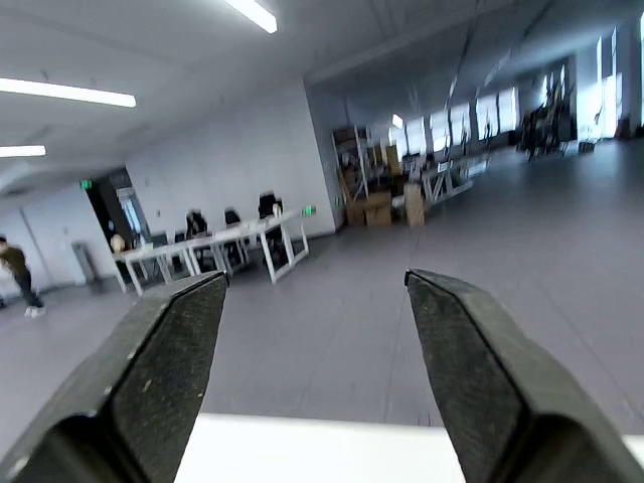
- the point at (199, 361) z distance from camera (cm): 8
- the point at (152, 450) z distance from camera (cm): 6
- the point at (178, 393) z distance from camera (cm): 7
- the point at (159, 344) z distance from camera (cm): 6
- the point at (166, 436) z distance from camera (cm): 6
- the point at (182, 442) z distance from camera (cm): 7
